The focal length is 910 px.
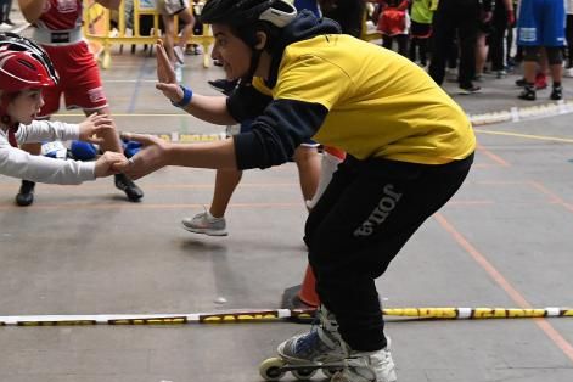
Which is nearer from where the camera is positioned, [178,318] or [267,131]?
[267,131]

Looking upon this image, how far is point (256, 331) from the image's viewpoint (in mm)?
4410

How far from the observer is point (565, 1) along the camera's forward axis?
36.9 feet

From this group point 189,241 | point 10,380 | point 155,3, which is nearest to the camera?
point 10,380

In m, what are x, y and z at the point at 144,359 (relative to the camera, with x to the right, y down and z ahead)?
(-0.63, 0.74, 4.05)

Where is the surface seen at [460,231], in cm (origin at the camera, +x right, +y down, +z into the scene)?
(110, 25, 605)

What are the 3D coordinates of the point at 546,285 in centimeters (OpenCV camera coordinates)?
(137, 49, 512)

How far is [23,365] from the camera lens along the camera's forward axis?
393cm

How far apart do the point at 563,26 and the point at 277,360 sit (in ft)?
26.3

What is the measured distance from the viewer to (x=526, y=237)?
5.95 metres

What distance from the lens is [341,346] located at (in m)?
3.78

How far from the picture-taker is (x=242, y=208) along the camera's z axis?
6500 millimetres

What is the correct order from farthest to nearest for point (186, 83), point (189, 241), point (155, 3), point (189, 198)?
point (155, 3)
point (186, 83)
point (189, 198)
point (189, 241)

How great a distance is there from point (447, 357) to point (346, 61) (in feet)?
5.87

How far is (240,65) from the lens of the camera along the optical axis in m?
3.02

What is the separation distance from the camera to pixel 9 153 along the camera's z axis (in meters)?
3.04

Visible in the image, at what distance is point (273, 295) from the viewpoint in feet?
16.0

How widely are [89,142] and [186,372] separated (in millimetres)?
1078

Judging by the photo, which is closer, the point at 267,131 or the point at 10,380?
the point at 267,131

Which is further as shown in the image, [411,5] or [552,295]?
[411,5]

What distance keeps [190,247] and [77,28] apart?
184 centimetres

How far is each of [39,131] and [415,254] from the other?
283 cm

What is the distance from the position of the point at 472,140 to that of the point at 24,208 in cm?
399
